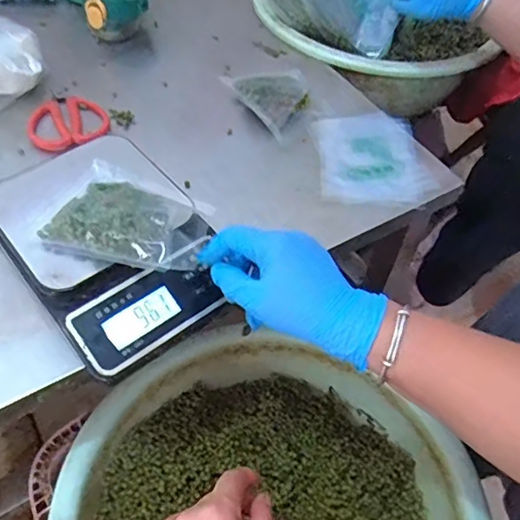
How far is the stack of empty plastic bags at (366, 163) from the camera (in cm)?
59.1
